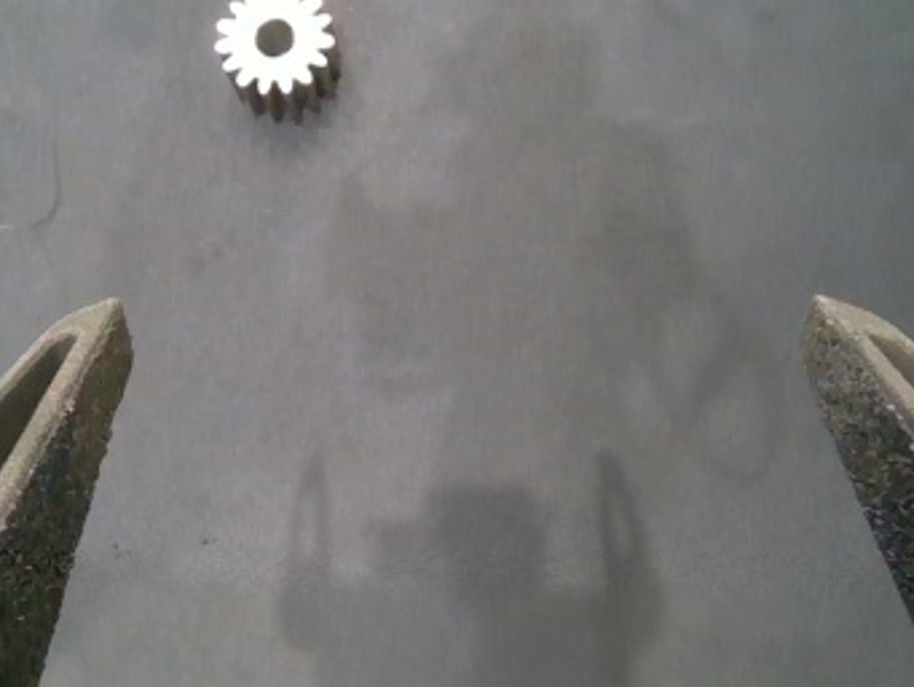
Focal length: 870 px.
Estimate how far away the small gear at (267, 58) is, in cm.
30.7
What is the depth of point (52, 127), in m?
0.336
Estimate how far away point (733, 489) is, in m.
0.306
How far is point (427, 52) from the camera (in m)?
0.331
